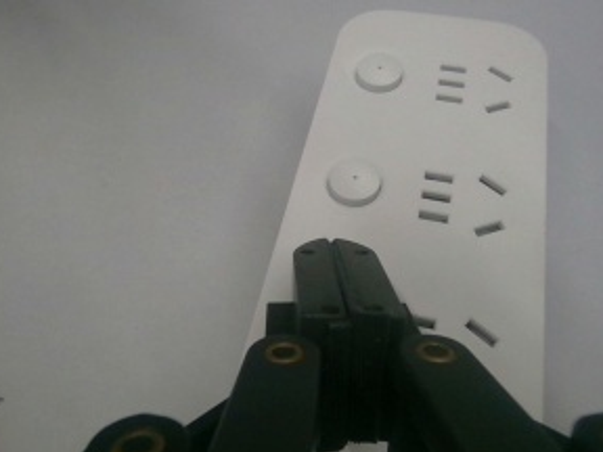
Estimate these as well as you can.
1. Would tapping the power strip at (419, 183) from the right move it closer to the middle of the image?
yes
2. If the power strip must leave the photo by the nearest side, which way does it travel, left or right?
right
